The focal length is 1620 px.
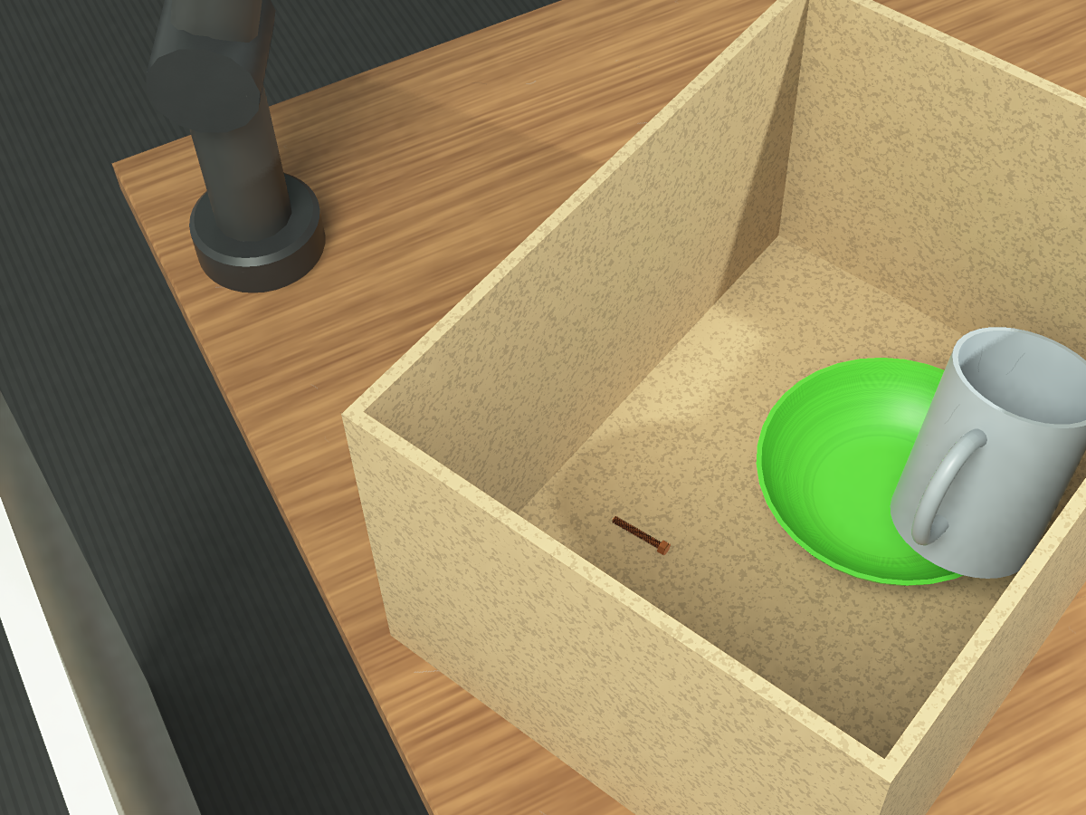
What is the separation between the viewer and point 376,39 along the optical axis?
7.623ft

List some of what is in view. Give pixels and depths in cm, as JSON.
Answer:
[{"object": "bolt", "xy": [643, 535], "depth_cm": 96.5}]

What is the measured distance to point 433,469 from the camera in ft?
2.438

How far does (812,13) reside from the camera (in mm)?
951

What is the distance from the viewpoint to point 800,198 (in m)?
1.070

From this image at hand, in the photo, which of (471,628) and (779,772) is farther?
(471,628)

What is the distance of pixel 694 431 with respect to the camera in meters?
1.016

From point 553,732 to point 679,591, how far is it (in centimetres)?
12.7

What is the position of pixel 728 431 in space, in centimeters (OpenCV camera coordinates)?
(11.7, 1.5, 101.5)

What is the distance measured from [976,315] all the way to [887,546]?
0.176 meters

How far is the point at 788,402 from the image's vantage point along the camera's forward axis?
3.238 ft

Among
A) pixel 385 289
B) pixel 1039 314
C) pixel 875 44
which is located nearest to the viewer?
pixel 875 44

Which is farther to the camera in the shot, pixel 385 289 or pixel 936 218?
pixel 385 289

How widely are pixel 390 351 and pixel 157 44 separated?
245 millimetres

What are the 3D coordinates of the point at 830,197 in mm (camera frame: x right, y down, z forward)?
(187, -136, 1050)

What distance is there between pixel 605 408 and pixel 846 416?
15.0 centimetres

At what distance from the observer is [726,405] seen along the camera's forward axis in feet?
3.370

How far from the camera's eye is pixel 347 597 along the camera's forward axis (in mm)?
957
